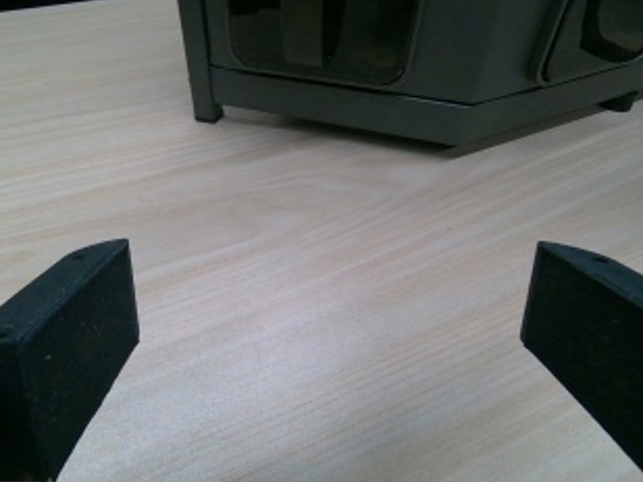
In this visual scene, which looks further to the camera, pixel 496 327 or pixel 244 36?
pixel 244 36

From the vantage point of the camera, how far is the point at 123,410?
114 mm

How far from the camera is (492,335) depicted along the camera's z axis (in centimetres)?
14.0

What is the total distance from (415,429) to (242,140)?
0.155 m

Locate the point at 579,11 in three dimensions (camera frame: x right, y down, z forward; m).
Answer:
(0.099, -0.088, 0.179)

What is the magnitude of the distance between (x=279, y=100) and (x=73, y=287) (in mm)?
159

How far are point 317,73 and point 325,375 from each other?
0.420 ft

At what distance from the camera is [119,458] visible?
0.105 meters

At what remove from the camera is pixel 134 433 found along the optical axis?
0.362 feet

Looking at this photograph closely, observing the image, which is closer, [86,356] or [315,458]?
[86,356]

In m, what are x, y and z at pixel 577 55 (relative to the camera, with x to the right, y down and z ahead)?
(0.106, -0.078, 0.195)

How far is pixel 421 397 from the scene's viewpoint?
0.404ft

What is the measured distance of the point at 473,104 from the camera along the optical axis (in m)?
0.188

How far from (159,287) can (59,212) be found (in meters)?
0.063

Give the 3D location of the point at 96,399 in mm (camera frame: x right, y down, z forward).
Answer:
(-40, 28, 77)

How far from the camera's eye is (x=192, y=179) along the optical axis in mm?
193

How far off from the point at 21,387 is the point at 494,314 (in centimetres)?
13.0

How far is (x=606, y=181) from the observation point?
0.208m

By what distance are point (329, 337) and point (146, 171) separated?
11.8cm

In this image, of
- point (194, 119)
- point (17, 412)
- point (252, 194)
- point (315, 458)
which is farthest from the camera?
point (194, 119)

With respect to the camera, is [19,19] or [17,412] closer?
[17,412]

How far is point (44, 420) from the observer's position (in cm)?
6.2

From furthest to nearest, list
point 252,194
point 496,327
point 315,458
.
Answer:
1. point 252,194
2. point 496,327
3. point 315,458
